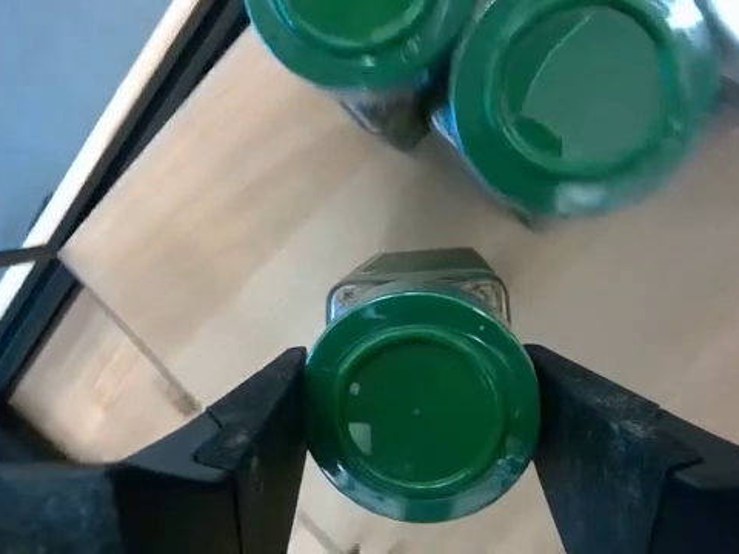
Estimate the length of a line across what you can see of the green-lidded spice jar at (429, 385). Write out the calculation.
True span ≈ 4.0 cm
Opposite edges: (307, 385), (538, 385)
Apparent span = 538 - 307 = 231 px
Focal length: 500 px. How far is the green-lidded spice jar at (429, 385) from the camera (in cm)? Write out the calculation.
Depth = focal length * true span / apparent span = 500 * 4.0 / 231 = 8.7 cm
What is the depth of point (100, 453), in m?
0.297
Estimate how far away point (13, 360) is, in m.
0.281
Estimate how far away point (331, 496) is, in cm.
23.0
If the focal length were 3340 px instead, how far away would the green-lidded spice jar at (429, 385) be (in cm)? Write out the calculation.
Depth = focal length * true span / apparent span = 3340 * 4.0 / 231 = 57.8 cm
